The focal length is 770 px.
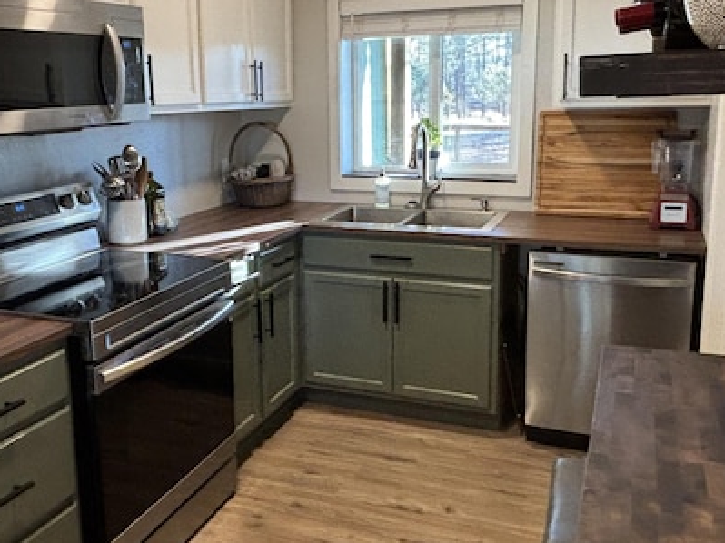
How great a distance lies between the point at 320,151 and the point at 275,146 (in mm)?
265

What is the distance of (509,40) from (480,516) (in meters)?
2.16

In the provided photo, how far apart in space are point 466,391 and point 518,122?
1.28 metres

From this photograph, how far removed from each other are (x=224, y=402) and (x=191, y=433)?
0.73 ft

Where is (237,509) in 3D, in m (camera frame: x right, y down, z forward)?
(-0.46, 0.86, 2.82)

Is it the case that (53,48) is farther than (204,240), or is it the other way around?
(204,240)

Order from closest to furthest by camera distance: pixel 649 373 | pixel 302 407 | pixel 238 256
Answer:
1. pixel 649 373
2. pixel 238 256
3. pixel 302 407

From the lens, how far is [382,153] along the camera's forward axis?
158 inches

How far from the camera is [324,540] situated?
2.65 metres

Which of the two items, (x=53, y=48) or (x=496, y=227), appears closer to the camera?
(x=53, y=48)

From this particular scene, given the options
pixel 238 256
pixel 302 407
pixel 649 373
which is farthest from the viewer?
pixel 302 407

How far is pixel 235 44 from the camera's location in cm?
336

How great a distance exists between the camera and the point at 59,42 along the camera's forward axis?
2255 mm

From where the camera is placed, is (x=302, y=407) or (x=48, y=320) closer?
(x=48, y=320)

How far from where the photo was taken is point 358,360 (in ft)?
11.4

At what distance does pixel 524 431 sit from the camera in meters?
3.36

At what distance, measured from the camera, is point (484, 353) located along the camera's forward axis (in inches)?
129

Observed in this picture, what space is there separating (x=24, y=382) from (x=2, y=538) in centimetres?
39

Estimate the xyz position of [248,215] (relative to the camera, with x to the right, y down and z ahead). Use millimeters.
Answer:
(-554, -274, 3676)

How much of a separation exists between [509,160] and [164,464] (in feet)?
7.20

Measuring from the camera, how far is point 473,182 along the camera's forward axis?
3.76 meters

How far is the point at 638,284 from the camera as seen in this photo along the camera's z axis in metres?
2.97

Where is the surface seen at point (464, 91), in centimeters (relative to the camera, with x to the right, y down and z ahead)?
(50, -89, 377)
